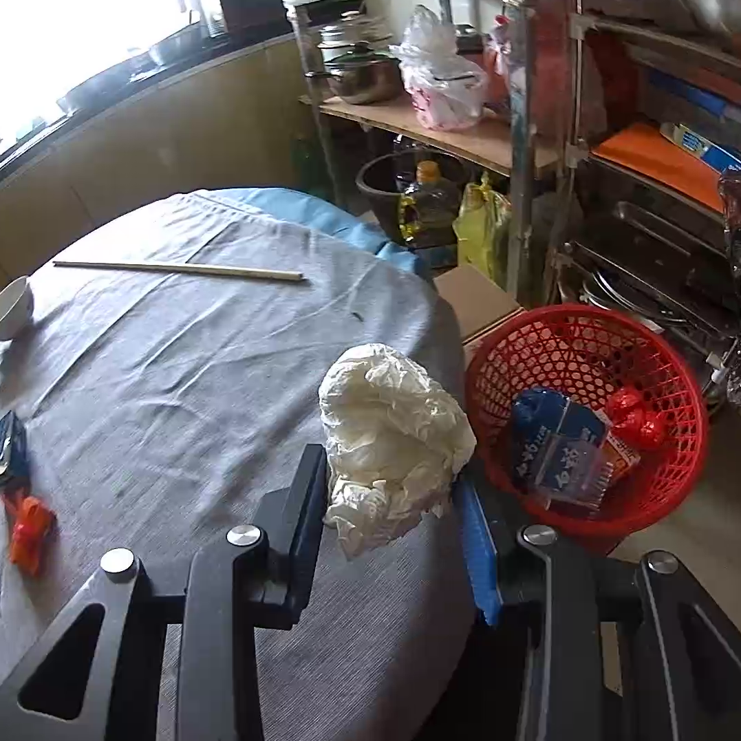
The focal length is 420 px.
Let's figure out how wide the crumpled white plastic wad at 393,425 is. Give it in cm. 3.9
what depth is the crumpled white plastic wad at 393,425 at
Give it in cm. 10.8
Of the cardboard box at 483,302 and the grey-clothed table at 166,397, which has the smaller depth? grey-clothed table
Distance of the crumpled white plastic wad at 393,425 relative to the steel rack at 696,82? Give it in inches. 26.8
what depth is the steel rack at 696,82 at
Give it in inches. 15.7
